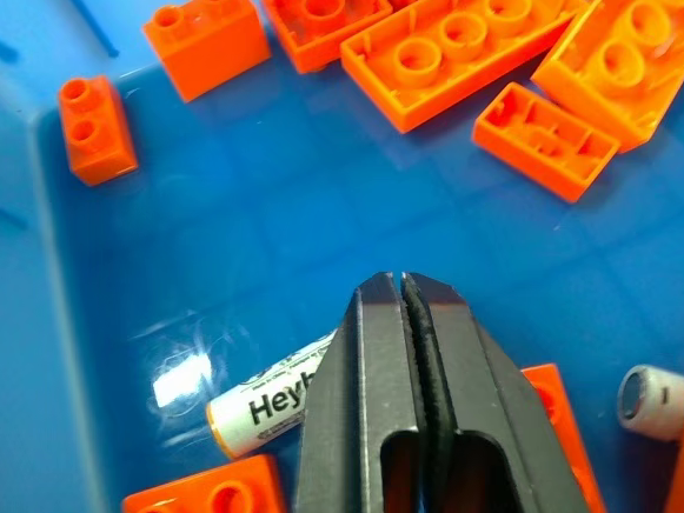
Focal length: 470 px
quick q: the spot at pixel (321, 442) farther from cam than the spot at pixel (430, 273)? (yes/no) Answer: no
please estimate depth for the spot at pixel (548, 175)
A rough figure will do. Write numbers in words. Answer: five inches
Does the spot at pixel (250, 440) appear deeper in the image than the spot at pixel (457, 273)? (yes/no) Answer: no
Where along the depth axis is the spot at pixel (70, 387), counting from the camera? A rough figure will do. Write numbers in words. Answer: five inches
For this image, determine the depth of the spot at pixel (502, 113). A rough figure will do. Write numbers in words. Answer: five inches
